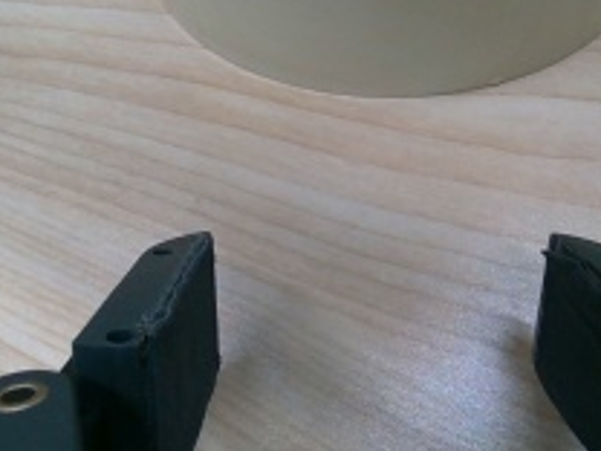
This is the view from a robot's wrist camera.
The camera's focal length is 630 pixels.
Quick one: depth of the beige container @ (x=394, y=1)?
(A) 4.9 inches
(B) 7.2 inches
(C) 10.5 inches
A

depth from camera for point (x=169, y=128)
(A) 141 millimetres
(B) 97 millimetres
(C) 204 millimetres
A

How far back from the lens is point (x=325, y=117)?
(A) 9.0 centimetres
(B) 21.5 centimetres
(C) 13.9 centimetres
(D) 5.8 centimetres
C

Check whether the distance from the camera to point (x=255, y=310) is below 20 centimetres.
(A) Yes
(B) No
A

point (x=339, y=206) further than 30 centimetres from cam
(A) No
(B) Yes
A

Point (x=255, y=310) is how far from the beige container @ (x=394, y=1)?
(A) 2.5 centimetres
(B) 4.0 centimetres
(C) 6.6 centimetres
C

